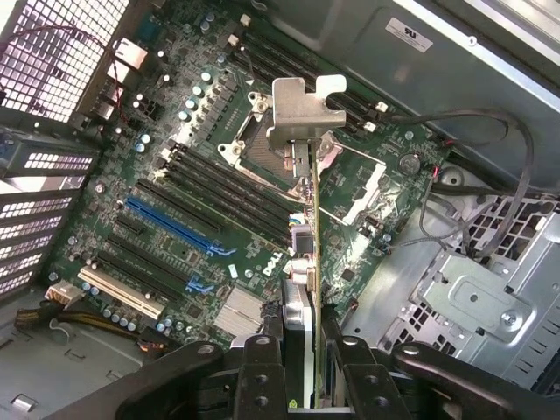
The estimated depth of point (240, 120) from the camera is 32.3 centimetres.
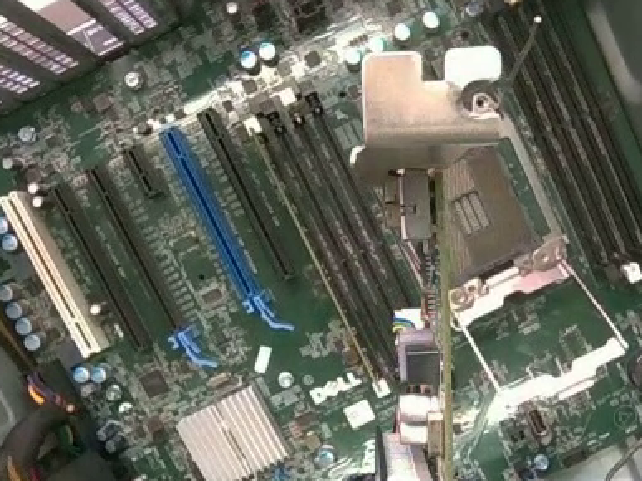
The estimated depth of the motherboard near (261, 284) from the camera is 33.1 centimetres.
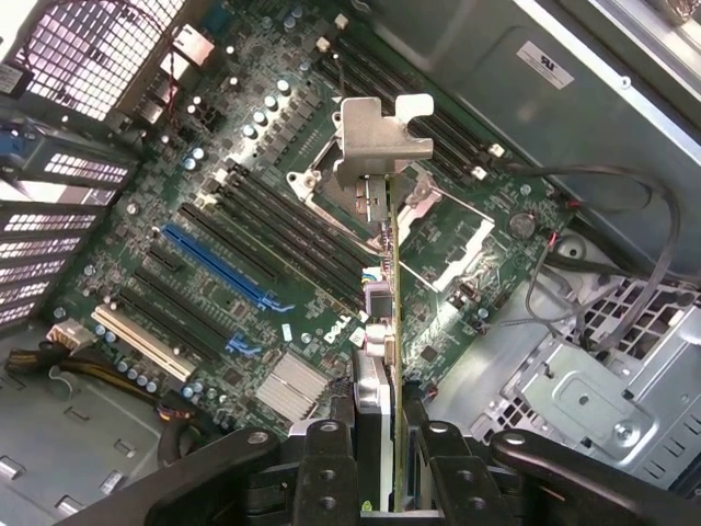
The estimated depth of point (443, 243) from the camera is 33.5 centimetres.
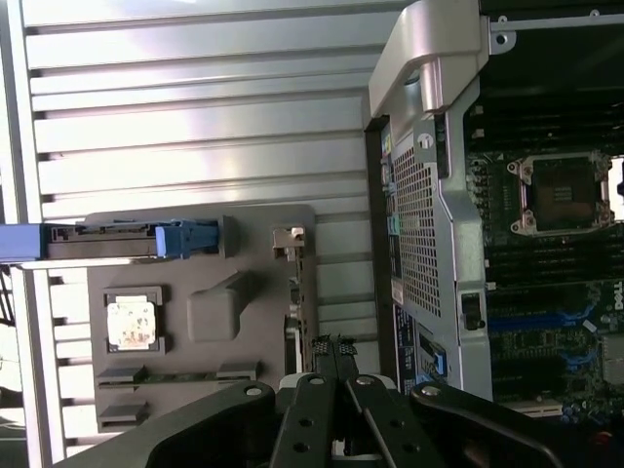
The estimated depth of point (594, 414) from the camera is 36.1 centimetres.
